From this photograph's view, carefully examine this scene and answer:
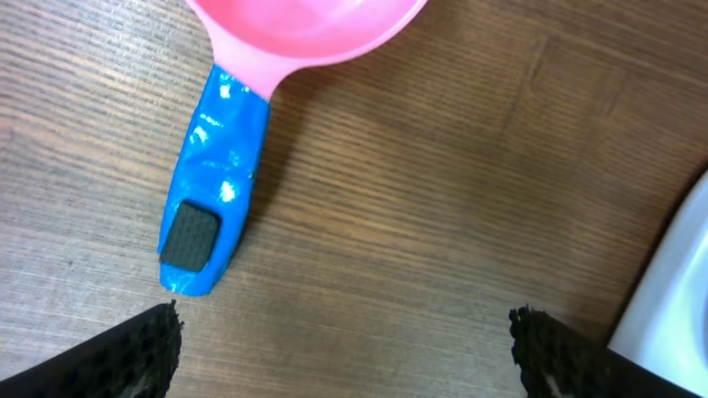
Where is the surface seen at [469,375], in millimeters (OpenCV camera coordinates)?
(52, 79, 162)

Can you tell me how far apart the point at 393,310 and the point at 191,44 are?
124 mm

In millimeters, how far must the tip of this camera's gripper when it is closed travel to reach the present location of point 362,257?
49

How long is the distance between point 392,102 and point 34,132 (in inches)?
4.78

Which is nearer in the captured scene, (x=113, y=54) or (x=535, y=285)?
(x=113, y=54)

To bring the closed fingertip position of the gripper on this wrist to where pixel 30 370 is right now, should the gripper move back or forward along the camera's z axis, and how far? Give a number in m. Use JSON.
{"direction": "back", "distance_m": 0.035}

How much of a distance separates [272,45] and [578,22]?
111 mm

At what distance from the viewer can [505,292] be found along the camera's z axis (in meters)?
0.154

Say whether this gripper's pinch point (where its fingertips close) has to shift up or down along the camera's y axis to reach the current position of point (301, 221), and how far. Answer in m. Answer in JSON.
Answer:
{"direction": "up", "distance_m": 0.026}

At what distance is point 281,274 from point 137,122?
0.074m

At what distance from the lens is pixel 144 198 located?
127 millimetres

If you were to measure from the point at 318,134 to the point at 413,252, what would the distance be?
0.060 metres

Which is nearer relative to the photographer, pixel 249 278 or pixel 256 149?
pixel 256 149

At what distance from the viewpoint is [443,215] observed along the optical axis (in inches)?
5.59

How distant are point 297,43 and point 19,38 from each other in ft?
0.289

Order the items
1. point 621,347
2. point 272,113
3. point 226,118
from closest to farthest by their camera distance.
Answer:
point 226,118, point 272,113, point 621,347

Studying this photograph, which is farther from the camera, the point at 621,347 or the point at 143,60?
the point at 621,347

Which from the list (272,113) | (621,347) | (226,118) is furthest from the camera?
(621,347)

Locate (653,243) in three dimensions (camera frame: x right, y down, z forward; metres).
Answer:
(0.132, 0.019, 0.157)

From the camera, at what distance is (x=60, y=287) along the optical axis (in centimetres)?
13.1

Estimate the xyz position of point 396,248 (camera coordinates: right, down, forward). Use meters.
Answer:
(0.017, 0.019, 0.143)

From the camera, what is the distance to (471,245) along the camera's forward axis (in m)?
0.147

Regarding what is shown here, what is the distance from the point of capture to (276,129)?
0.418 ft

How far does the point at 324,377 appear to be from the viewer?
153mm

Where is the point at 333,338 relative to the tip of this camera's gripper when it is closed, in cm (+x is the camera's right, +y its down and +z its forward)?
(-0.8, 2.4, 5.4)

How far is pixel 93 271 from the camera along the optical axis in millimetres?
131

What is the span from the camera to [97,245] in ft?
0.424
